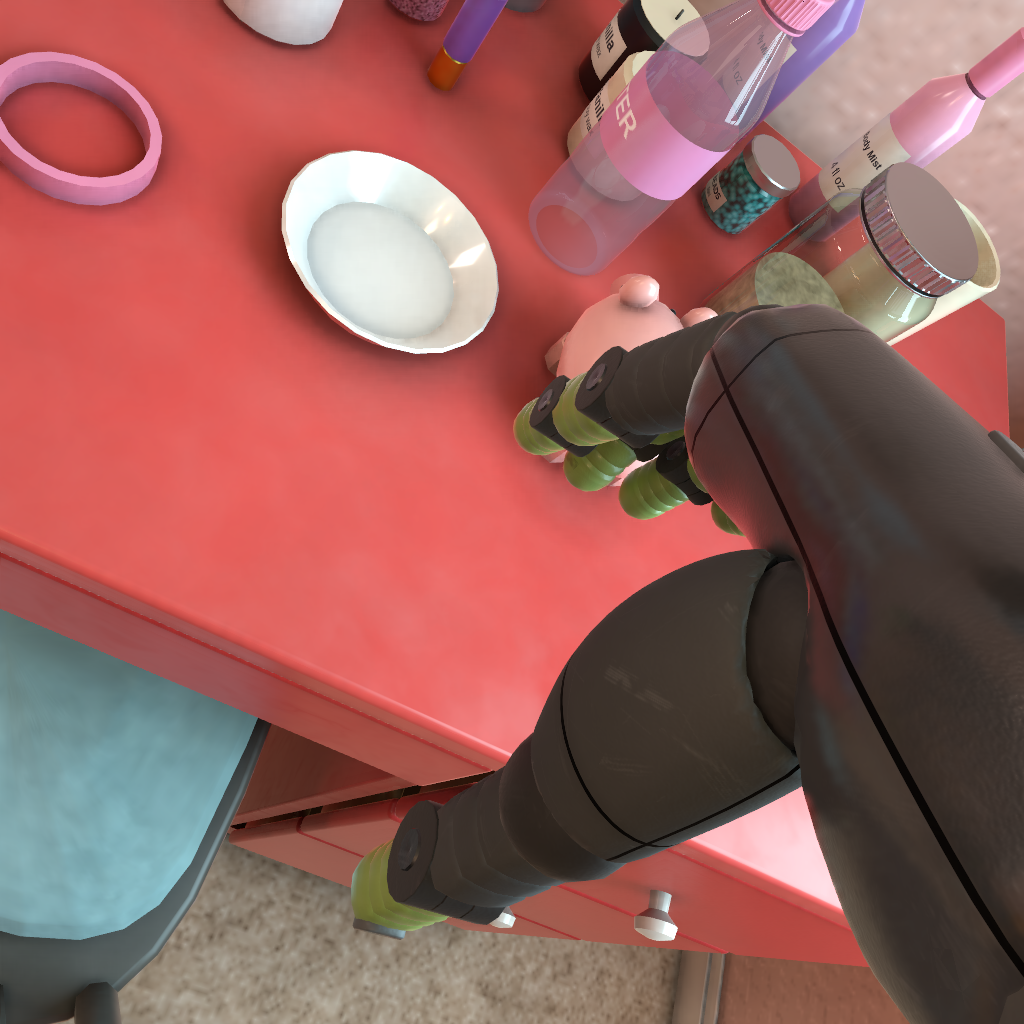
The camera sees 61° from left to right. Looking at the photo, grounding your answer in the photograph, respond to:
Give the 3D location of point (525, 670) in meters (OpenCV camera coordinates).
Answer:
(0.007, 0.078, 0.429)

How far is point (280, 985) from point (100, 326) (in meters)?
0.894

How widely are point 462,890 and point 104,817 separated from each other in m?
0.496

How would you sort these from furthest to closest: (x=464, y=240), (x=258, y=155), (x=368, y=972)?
(x=368, y=972) → (x=464, y=240) → (x=258, y=155)

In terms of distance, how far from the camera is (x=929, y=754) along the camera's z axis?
0.240ft

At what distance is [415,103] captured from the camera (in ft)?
1.722

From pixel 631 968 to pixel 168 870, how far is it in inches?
34.71

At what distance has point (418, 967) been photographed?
1.095 meters

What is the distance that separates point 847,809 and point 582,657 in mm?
40

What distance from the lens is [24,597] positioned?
0.398 meters

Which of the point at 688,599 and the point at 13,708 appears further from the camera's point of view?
the point at 13,708

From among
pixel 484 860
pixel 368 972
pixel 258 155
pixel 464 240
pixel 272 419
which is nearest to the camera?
pixel 484 860

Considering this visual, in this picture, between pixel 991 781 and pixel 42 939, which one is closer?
pixel 991 781

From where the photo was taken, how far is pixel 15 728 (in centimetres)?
53.9

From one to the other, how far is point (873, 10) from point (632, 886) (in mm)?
679

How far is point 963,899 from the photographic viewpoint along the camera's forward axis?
0.221 ft

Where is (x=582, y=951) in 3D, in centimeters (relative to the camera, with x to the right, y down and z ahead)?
(9.8, 60.9, 121.3)

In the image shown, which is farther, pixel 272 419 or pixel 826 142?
pixel 826 142

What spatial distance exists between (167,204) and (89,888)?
40.7 centimetres

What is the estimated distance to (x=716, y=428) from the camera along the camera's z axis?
4.82 inches

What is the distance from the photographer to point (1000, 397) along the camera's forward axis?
2.521 ft

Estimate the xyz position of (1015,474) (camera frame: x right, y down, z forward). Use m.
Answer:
(0.055, -0.004, 0.095)

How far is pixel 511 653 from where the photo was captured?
1.404 feet
